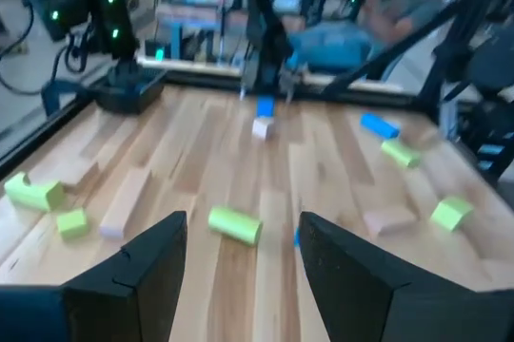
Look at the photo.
If this camera image were flipped horizontally twice, which side of the light green cylinder near 229,222 would the green block near 453,208 be on: right or left? Return JSON. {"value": "right"}
Listing them right to left as the camera sees them, which should I name first, the green block near 453,208 or the light green cylinder near 229,222? Return JSON. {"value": "the green block"}
